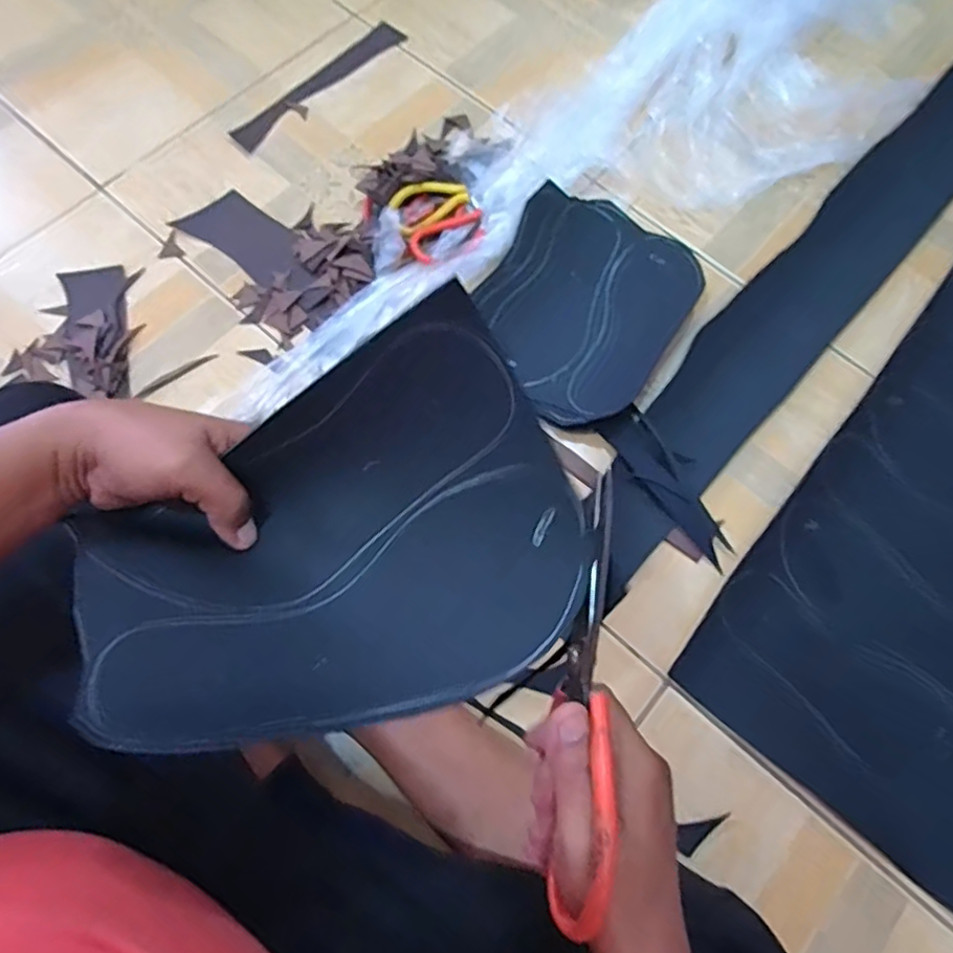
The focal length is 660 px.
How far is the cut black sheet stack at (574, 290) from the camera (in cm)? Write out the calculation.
Endpoints: (664, 235), (549, 423)
Physical size ≈ 23.6 cm
Size in the image = √((664 − 549)² + (423 − 235)²) = 220 px
Depth = focal length × physical size ÷ size in the image = 660 × 23.6 ÷ 220 = 70.8 cm
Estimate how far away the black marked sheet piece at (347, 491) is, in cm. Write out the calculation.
Endpoints: (77, 730), (547, 437)
Physical size ≈ 26.6 cm
Size in the image = √((547 − 77)² + (730 − 437)²) = 554 px
Depth = focal length × physical size ÷ size in the image = 660 × 26.6 ÷ 554 = 31.7 cm
